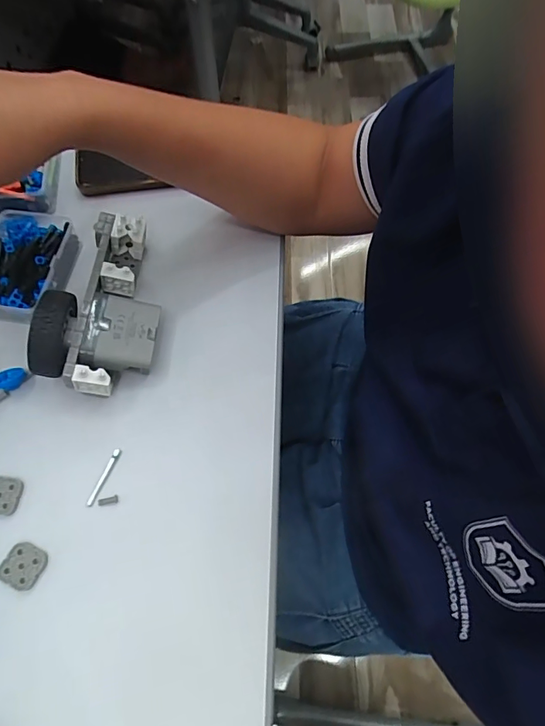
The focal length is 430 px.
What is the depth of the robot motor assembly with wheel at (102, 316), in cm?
33.5
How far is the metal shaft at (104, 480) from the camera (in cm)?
30.9
